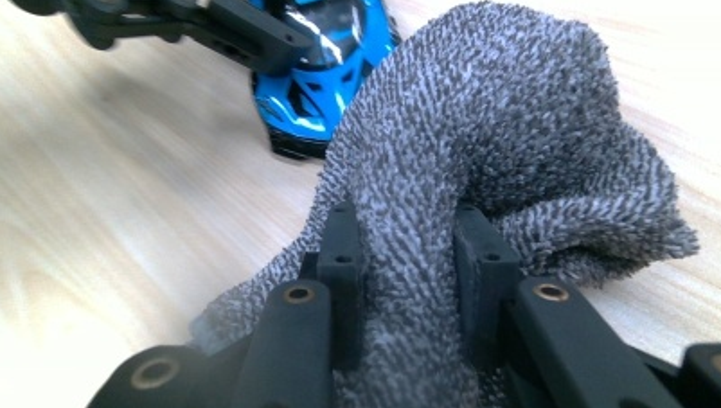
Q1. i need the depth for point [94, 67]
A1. Maybe 23.1 cm.

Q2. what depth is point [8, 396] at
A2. It's 15.0 cm away.

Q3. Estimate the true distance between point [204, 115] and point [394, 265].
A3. roughly 15.6 cm

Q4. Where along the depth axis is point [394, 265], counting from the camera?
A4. I'd estimate 7.9 cm.

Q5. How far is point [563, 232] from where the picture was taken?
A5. 8.3 cm.

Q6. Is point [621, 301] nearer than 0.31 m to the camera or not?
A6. Yes

